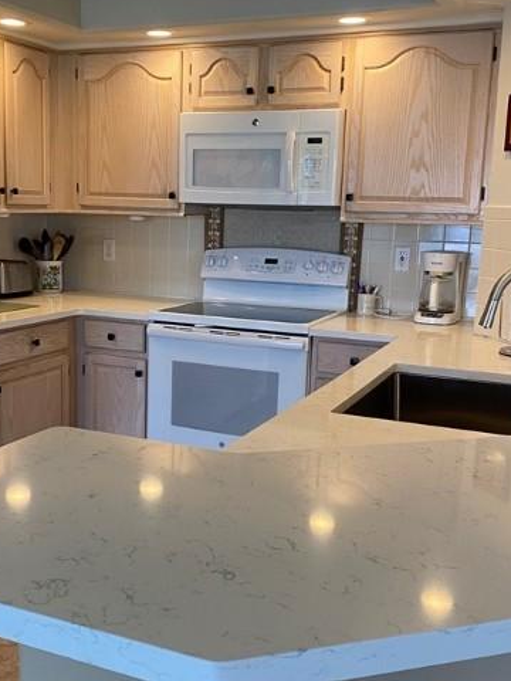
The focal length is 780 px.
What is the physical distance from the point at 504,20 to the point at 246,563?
2.73 metres

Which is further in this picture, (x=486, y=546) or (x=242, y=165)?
(x=242, y=165)

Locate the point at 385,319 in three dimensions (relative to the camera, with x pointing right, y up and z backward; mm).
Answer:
(561, 88, -3453)

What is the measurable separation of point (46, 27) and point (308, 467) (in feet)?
9.55

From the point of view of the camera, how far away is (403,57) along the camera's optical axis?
127 inches

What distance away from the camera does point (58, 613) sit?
0.69m

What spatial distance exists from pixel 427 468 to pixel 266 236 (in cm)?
274

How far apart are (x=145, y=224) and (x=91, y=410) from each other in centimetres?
102

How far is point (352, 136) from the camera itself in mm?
3306

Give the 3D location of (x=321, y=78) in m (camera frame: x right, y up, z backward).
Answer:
(0.27, 1.09, -3.34)

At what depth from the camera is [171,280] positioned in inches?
157

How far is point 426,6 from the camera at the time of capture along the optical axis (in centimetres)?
297

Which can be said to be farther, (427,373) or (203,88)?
(203,88)

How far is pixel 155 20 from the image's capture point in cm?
336

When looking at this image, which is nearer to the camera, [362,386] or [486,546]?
[486,546]

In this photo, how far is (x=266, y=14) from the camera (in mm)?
3198

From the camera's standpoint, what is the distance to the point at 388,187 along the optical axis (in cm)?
328

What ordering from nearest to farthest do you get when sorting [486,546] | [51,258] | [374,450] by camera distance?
[486,546], [374,450], [51,258]

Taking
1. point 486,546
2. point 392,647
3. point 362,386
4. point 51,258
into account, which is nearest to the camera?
point 392,647

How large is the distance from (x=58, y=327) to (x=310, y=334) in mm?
1135

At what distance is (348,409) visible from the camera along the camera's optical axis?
1.95 metres

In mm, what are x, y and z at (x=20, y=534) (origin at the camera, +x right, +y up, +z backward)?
(-261, -216, -852)

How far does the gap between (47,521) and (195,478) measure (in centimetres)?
23
